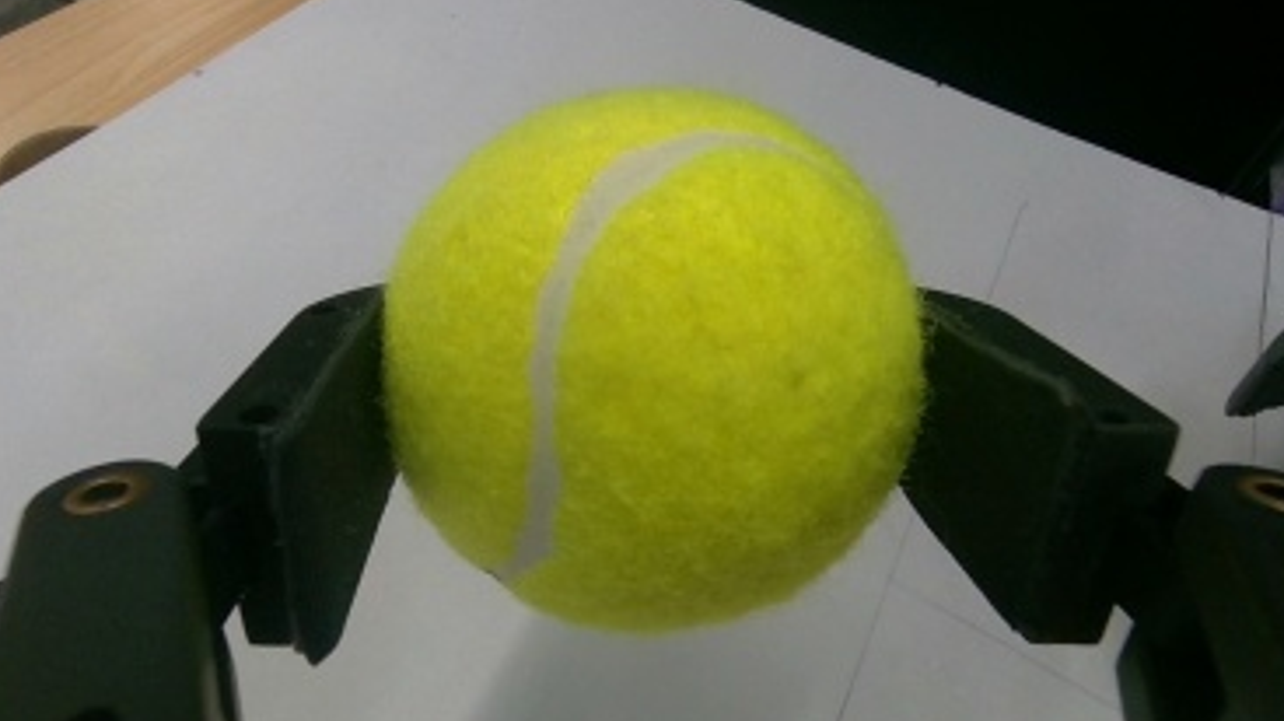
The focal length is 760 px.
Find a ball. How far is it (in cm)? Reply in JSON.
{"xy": [659, 355], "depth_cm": 7.6}
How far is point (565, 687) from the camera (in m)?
0.181
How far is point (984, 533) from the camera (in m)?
0.090
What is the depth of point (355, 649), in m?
0.180
